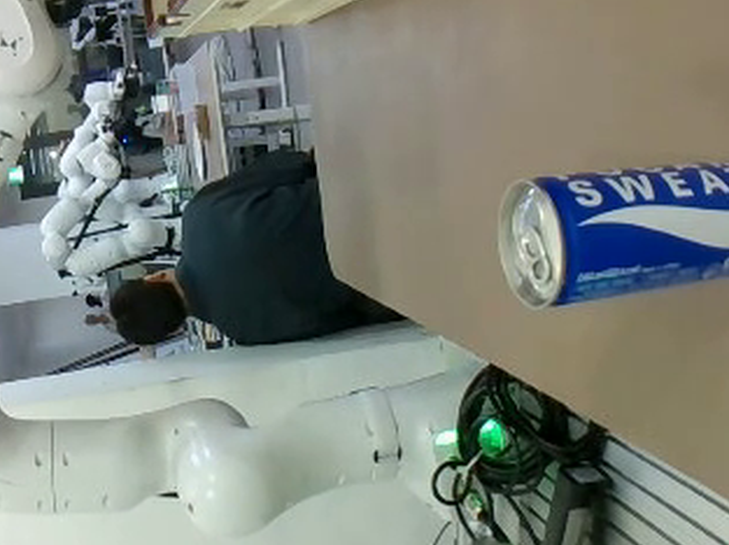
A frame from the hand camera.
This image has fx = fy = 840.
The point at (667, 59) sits 426mm from the camera.
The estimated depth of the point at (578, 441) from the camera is 831mm.
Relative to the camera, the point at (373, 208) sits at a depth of 934mm.
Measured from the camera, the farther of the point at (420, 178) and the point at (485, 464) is the point at (485, 464).
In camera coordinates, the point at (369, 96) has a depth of 892mm.
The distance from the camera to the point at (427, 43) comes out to 724mm.
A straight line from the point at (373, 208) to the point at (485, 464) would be 316mm long.
